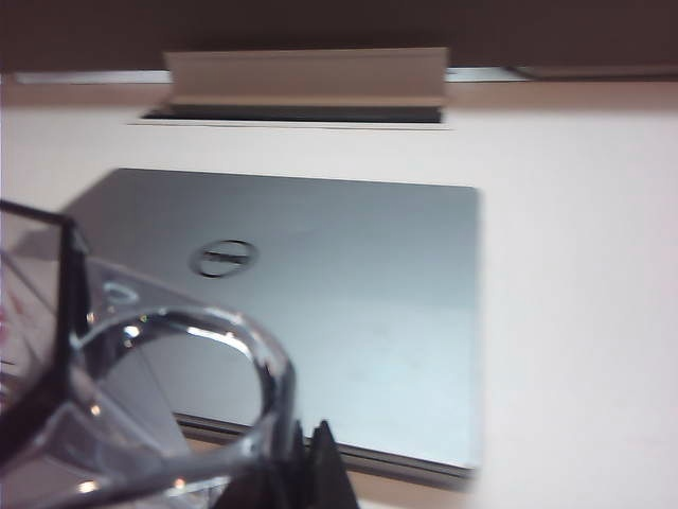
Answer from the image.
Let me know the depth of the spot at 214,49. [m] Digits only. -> 0.640
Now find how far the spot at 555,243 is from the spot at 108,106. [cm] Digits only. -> 58.5
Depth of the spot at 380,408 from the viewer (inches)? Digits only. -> 8.4
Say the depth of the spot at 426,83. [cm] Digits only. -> 57.8
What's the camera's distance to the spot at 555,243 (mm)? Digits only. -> 334
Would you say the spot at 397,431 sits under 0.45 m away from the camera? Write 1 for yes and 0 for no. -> 1
